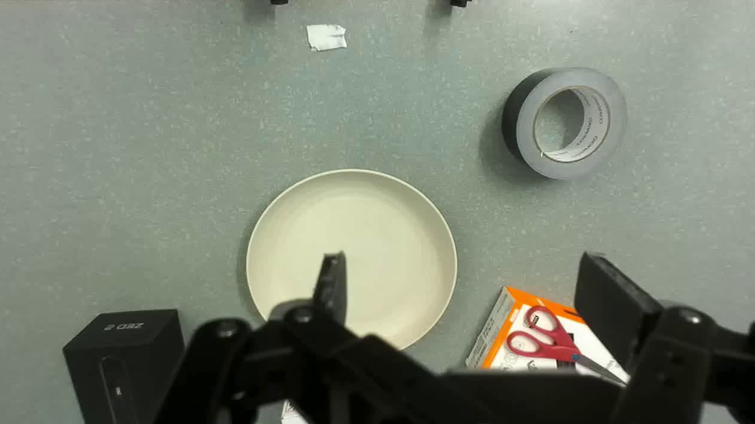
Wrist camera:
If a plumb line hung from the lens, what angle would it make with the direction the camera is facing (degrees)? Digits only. 18
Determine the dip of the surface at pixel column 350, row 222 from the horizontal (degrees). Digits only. 1
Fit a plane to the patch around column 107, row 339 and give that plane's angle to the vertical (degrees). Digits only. 3
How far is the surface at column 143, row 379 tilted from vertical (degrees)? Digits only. 86
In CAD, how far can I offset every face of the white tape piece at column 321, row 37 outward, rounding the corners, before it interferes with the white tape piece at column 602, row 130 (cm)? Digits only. 19
